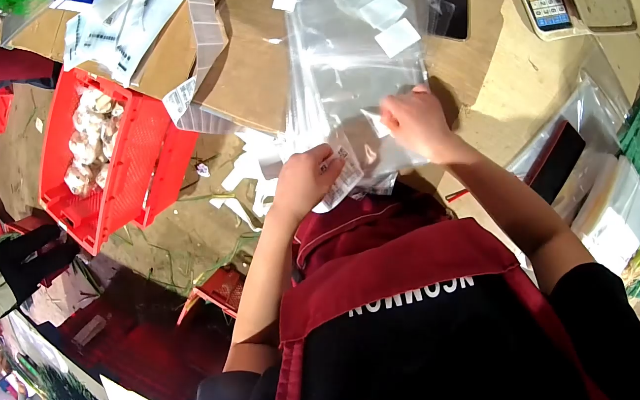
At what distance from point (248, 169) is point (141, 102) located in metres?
0.65

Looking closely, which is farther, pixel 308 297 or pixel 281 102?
pixel 281 102

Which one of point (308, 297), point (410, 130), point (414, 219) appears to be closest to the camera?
point (308, 297)

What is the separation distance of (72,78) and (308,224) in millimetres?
1029

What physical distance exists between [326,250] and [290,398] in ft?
0.93

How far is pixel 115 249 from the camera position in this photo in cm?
169.7

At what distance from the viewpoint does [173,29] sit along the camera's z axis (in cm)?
45.2

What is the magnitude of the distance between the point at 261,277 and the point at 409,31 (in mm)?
408

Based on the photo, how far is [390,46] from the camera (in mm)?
398

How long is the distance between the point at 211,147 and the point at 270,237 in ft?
3.92

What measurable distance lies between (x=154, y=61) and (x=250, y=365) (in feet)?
1.77

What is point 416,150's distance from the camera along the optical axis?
1.322 feet

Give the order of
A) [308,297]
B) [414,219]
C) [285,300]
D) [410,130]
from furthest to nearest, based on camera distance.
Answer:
[414,219] → [410,130] → [285,300] → [308,297]

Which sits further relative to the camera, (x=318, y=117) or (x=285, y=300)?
(x=318, y=117)

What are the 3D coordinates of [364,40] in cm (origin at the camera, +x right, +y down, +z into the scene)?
(7.0, -24.8, 42.3)

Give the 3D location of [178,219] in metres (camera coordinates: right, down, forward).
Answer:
(-0.794, 0.116, 1.574)

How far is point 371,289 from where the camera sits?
0.772 ft

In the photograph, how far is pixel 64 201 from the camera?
967 millimetres

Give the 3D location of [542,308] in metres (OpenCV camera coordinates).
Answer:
(0.167, 0.083, 0.172)

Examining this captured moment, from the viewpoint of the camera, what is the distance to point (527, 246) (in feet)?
1.09

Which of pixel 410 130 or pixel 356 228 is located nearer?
pixel 410 130

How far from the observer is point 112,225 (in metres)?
0.95

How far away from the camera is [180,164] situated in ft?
4.46
